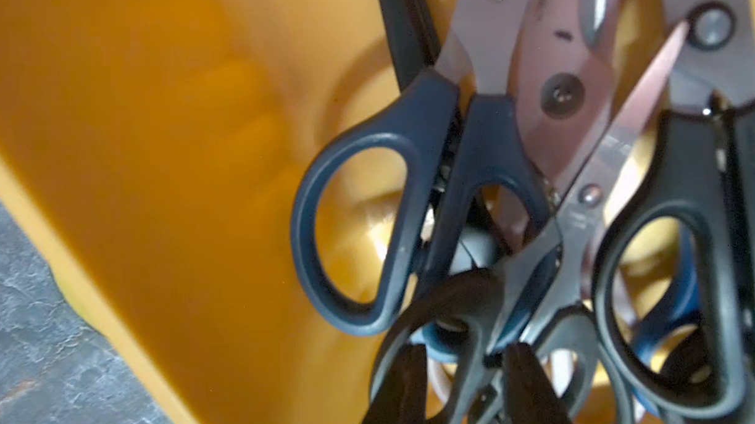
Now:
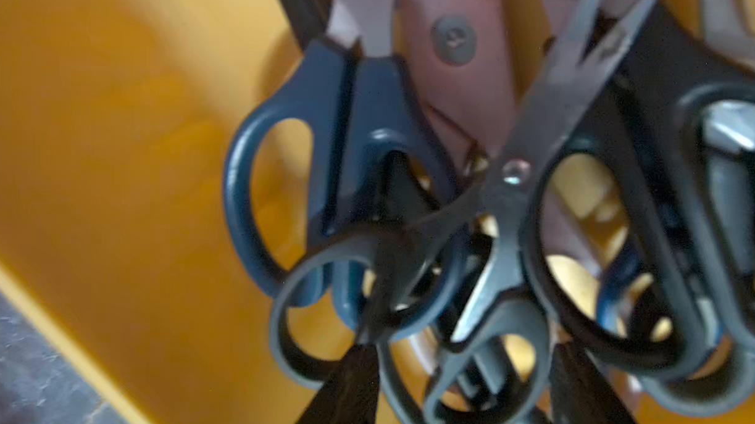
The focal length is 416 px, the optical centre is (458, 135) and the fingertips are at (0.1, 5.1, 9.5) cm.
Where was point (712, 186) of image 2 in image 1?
out of view
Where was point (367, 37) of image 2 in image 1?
[478, 73]
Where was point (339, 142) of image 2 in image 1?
[439, 178]
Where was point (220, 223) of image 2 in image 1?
[283, 233]
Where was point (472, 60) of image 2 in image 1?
[575, 115]
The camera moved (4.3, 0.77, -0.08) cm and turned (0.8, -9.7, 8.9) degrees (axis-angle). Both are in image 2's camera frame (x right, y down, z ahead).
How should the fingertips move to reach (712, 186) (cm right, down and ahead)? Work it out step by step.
In image 1: out of view, so can't triangulate
Depth ≈ 8.9 cm
Right of the camera = (x − centre x) × depth ÷ focal length = (712 − 458) × 8.9 ÷ 416 = 5.4 cm
Down from the camera = (y − centre y) × depth ÷ focal length = (186 − 135) × 8.9 ÷ 416 = 1.1 cm
Offset = (right, down, depth) − fingertips = (5.4, 1.1, 8.9) − (0.1, 5.1, 9.5) = (5.3, -4.0, -0.6) cm
Between the fingers? no
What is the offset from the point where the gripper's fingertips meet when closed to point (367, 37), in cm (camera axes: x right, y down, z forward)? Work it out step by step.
In image 1: (478, 73)
Lens distortion: small
Without the rotation = (478, 73) rotated by (-0.8, 9.7, -8.9) degrees = (540, 70)
Disparity in x = 540 − 367 = 173 px
Pixels from centre = 540 − 458 = 82 px
Depth = (focal length × move right − pixels from centre × move ahead) ÷ disparity = (416 × 4.3 − 82 × (-0.08)) ÷ 173 = (1788.8 − (-6.56)) ÷ 173 = 1795.36 ÷ 173 = 10.4 cm
Right of the camera ≈ -2.3 cm
Down from the camera ≈ -2.3 cm
Offset = (right, down, depth) − fingertips = (-2.3, -2.3, 10.4) − (0.1, 5.1, 9.5) = (-2.4, -7.4, 0.9) cm
Between the fingers? no
